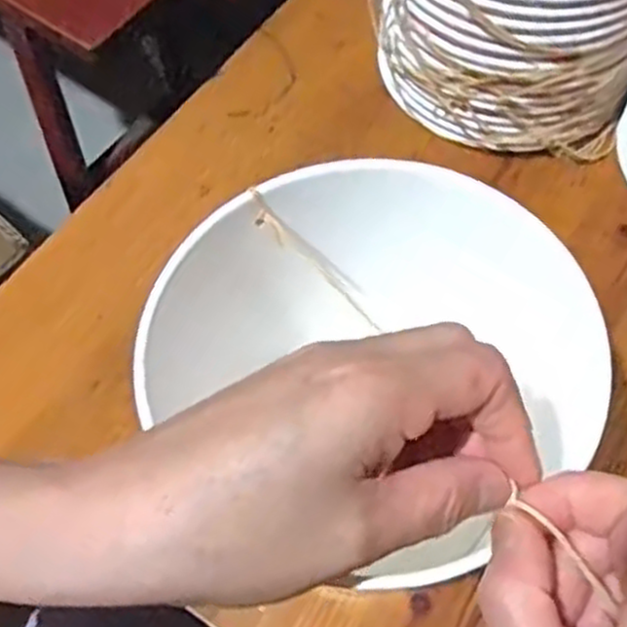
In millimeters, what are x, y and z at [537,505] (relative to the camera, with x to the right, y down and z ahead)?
(68, 58, 225)

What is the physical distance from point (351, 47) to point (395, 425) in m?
0.387

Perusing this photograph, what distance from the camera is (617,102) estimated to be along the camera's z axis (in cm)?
46.4

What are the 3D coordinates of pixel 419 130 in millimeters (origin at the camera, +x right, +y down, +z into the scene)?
(69, -115, 490)

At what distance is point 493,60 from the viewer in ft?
1.352

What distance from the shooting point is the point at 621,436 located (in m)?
0.383

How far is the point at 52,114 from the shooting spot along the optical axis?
0.927 metres

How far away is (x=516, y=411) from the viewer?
22.4 cm

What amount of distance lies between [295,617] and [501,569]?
16.9cm

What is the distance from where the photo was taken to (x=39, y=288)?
0.452 metres

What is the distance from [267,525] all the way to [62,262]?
0.309 meters

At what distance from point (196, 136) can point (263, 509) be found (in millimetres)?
345

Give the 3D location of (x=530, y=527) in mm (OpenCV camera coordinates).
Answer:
(64, 63, 218)

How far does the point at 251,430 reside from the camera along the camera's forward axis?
0.196 m

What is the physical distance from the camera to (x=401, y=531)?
0.206m

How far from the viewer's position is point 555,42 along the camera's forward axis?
39.8 cm
